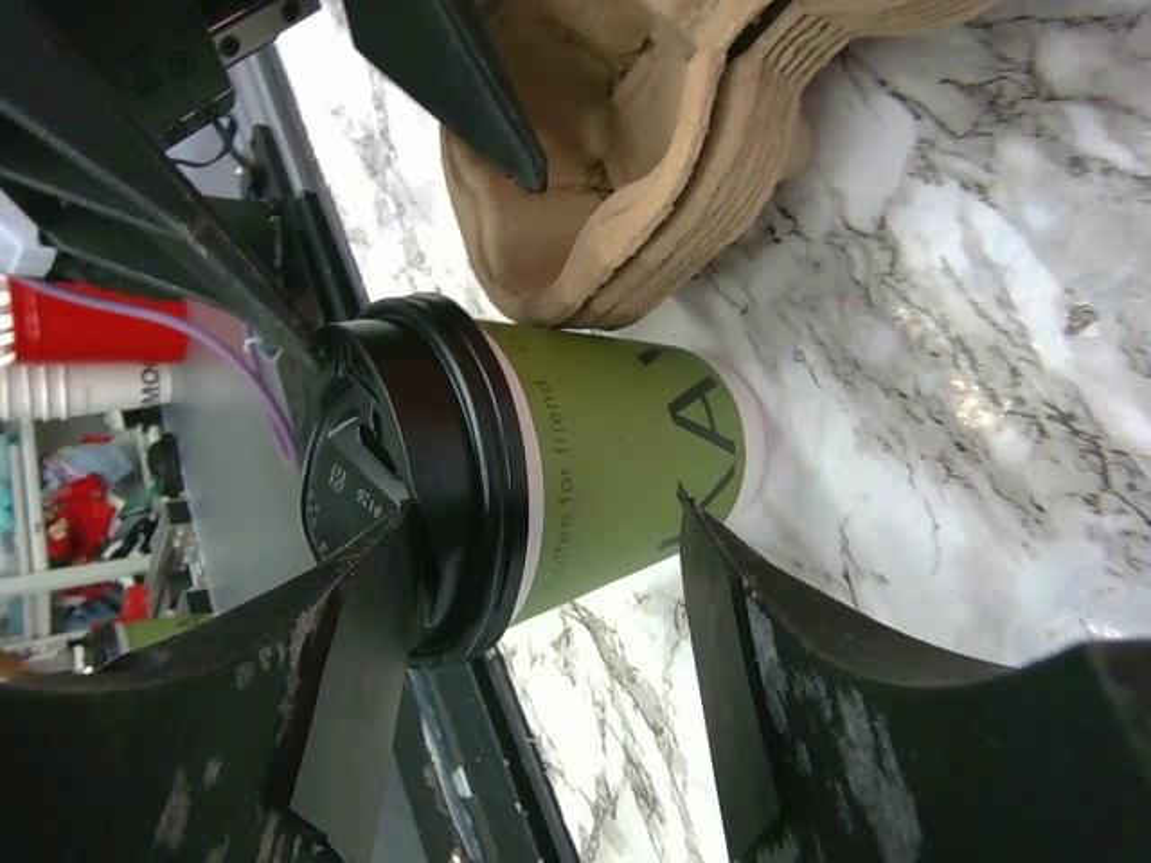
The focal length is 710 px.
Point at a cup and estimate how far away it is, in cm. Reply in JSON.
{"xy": [545, 450], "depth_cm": 15.3}
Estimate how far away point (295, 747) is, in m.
0.081
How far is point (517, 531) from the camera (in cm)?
14.5
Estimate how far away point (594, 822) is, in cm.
30.0
